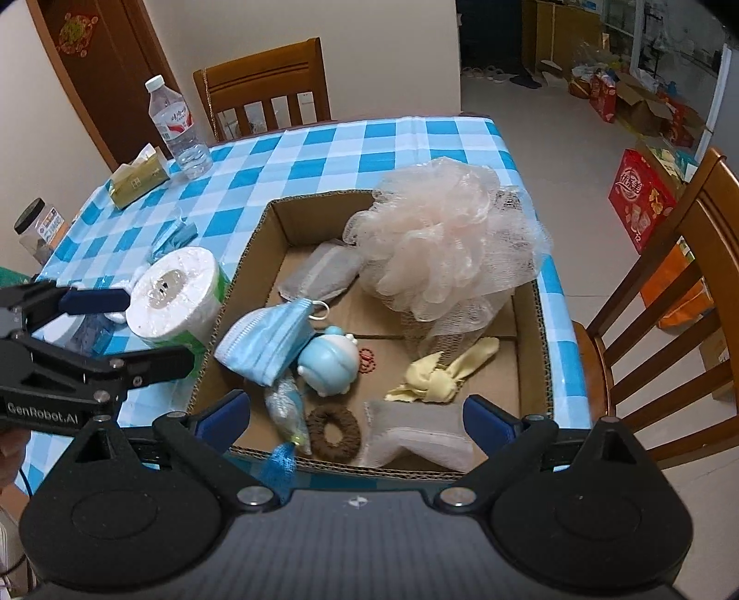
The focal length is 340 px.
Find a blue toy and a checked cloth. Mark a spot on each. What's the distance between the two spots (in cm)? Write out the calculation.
Blue toy: pixel (330, 360), depth ≈ 26.0 cm
Checked cloth: pixel (323, 153), depth ≈ 53.5 cm
Gap across the image ≈ 31.4 cm
Depth gap = 53.5 − 26.0 = 27.5 cm
Straight-line distance = √(gap across the image² + depth gap²) = √(31.4² + 27.5²) = 41.7 cm
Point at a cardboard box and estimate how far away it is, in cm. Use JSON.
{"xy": [249, 259], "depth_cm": 31.6}
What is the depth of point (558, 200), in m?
1.464
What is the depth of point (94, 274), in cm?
48.3
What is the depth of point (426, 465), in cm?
23.7
